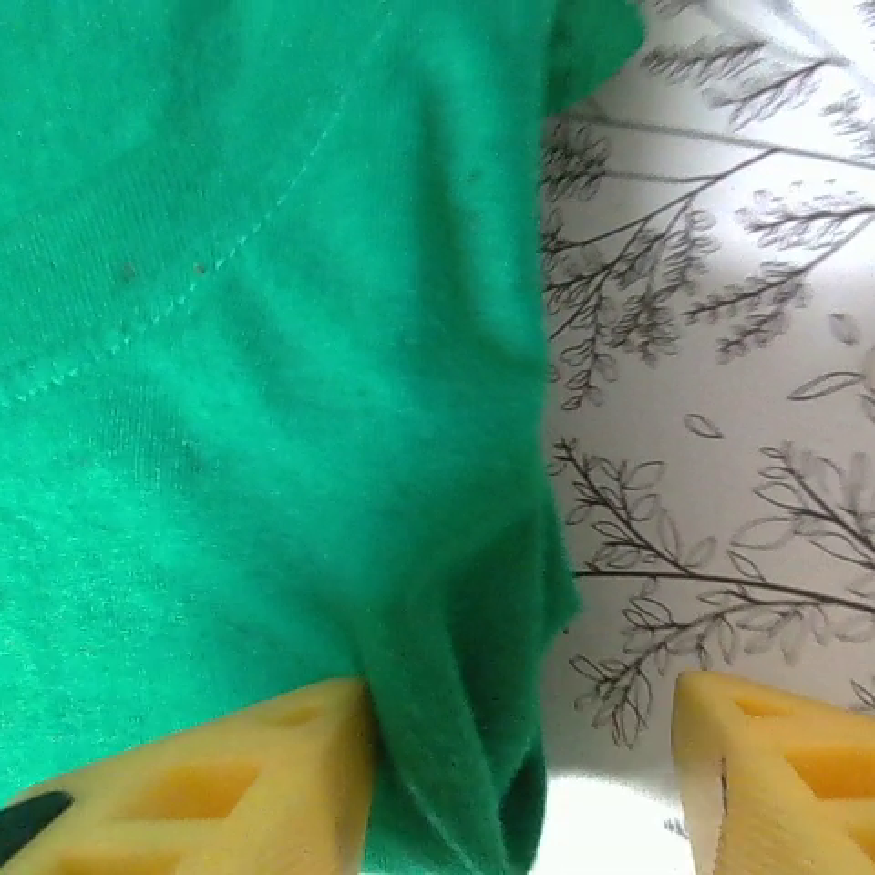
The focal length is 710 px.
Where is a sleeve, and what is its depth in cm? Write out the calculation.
Pixel: (597, 35)
Endpoints: (549, 56), (631, 56)
Apparent span = 631 − 549 = 82 px
Real span ≈ 1.3 cm
Distance = focal length × real span ÷ apparent span = 710 × 1.3 ÷ 82 = 11.3 cm
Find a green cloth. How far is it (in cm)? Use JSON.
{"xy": [237, 341], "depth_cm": 11.2}
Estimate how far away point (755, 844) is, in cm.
6.9
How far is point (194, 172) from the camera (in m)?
0.116
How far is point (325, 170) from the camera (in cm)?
10.9
